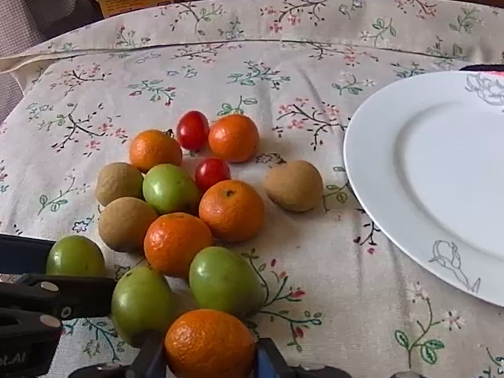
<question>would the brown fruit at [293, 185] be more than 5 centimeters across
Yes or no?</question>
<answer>no</answer>
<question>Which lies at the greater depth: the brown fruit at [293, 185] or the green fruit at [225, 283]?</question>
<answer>the brown fruit</answer>
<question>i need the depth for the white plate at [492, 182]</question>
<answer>about 20.9 centimeters</answer>
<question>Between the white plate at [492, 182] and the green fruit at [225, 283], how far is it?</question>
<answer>about 16.8 centimeters</answer>
